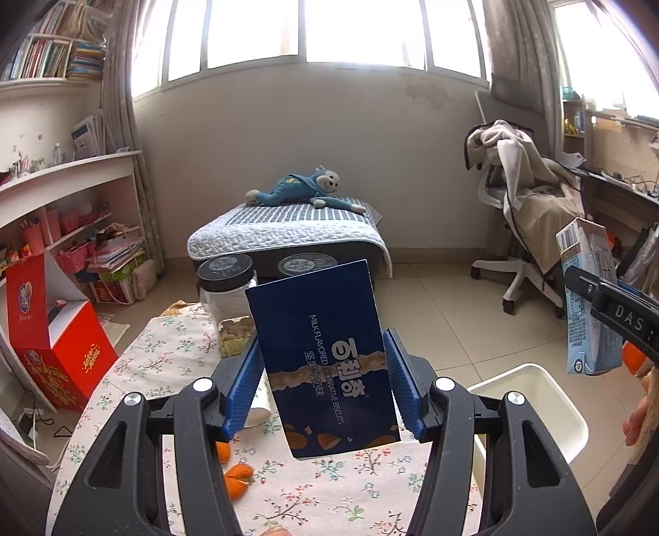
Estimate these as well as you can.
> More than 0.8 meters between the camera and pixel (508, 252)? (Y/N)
Y
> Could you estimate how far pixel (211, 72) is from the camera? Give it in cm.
87.3
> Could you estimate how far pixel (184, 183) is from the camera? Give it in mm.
1121
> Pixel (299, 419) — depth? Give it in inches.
3.9
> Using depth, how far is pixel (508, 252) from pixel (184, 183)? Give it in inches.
72.9
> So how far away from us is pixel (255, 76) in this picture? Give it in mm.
909
